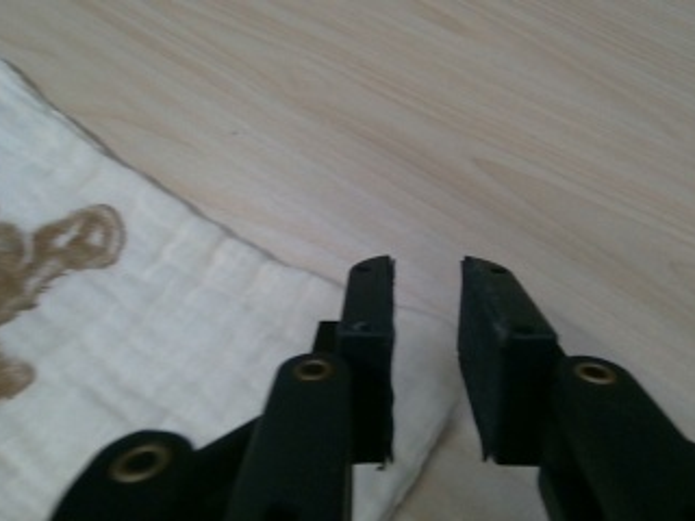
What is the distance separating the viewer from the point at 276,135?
0.574ft

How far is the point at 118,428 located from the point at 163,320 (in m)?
0.033

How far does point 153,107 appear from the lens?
0.605 ft

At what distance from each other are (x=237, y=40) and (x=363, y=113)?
65 millimetres

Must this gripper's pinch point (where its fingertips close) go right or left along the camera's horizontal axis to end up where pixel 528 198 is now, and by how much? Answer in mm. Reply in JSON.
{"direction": "right", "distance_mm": 46}

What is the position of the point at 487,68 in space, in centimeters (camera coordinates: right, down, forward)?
(5.5, -7.6, 18.2)

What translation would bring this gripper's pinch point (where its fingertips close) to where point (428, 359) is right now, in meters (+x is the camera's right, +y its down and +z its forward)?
(0.008, 0.021, 0.026)

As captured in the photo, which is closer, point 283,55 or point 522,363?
point 522,363

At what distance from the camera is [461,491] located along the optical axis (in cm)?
12.2

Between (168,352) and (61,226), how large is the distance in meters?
0.062

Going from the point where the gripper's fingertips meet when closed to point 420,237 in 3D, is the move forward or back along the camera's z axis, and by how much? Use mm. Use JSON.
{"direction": "forward", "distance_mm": 43}

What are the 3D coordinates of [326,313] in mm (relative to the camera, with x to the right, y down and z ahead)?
(-6, 16, 145)

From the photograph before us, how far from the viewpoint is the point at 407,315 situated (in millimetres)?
144

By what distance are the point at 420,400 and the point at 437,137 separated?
9.3 cm

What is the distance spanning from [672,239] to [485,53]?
10.0 centimetres

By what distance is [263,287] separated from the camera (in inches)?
5.93

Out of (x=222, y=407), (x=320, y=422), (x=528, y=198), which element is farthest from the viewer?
(x=528, y=198)

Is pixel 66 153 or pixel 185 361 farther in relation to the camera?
pixel 66 153

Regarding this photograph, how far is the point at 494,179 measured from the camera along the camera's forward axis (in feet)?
0.531

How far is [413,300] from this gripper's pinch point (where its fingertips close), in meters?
0.034

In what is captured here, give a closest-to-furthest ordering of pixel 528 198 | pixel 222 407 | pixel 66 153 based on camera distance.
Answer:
pixel 222 407
pixel 528 198
pixel 66 153

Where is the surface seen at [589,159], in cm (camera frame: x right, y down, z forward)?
(8.7, -3.6, 16.3)

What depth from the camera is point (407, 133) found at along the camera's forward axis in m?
0.172

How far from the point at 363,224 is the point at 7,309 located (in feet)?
0.378

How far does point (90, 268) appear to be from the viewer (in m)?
0.158

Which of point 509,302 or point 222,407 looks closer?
point 509,302

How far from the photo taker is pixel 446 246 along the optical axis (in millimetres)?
152
